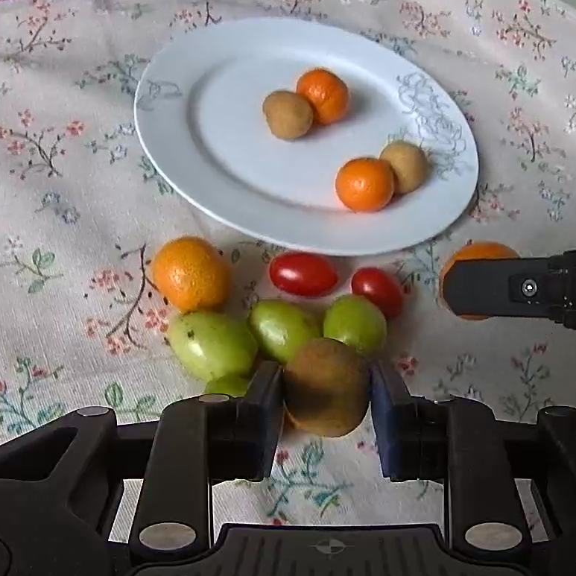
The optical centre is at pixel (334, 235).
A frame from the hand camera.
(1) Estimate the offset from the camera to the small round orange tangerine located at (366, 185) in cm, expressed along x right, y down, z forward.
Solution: (1.7, -2.7, 27.2)
